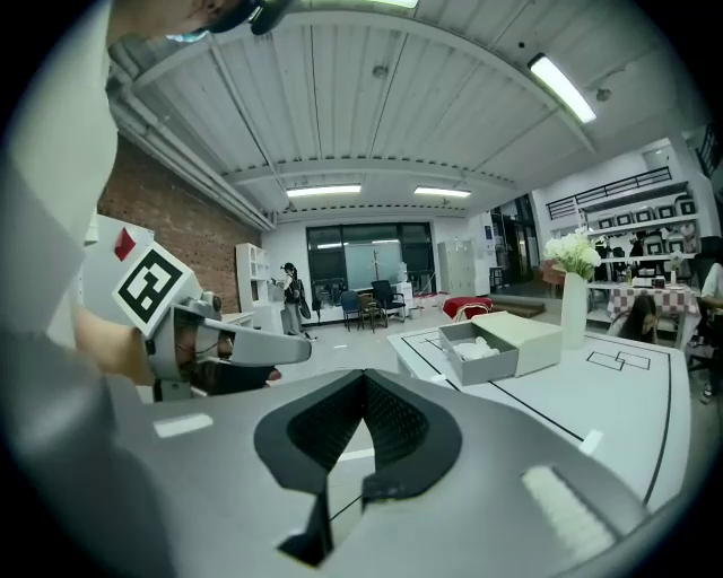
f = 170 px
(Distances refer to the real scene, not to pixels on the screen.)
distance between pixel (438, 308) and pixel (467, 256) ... 145 centimeters
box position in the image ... (480, 353)
